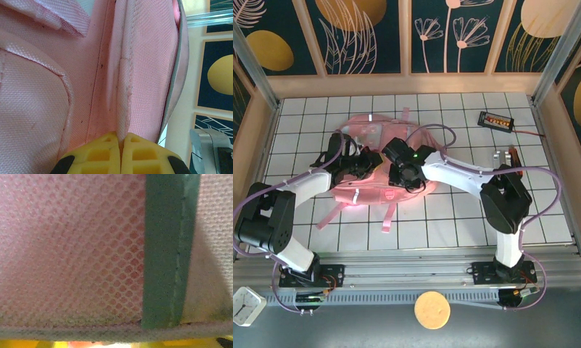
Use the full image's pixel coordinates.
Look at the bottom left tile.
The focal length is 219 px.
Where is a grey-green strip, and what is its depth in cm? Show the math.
Pixel: (174, 213)
Edges: (145, 215), (195, 216)
Size in the image = √((195 − 145)² + (216 − 215)²) = 50 px
True size ≈ 1.3 cm
Distance = focal length × true size ÷ size in the image = 219 × 1.3 ÷ 50 = 5.7 cm
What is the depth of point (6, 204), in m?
0.060
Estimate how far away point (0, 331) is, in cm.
6.6
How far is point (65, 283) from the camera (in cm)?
6.5
